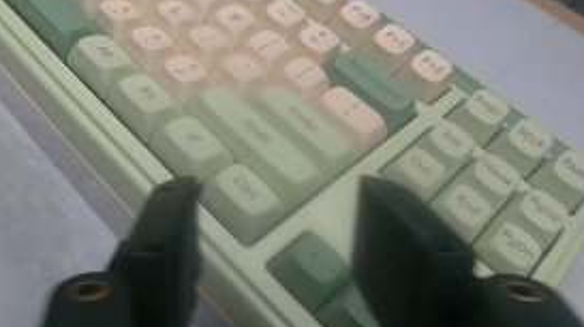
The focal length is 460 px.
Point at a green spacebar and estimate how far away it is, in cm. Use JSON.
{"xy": [48, 11], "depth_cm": 16.3}
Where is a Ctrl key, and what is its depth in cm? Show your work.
Location: (242, 204)
Edges: (216, 177), (269, 230)
Apparent size = √((269 − 216)² + (230 − 177)²) = 75 px
Actual size ≈ 2.2 cm
Depth = focal length × actual size ÷ apparent size = 460 × 2.2 ÷ 75 = 13.5 cm
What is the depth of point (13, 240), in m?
0.140
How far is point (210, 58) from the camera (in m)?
0.168
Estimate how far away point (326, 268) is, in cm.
12.7
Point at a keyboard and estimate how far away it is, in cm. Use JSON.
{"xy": [206, 65], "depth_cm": 16.8}
